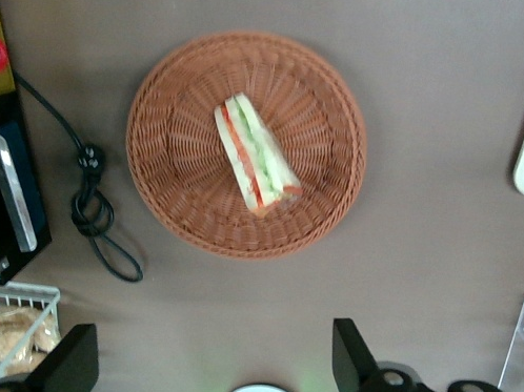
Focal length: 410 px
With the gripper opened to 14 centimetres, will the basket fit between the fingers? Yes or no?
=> No
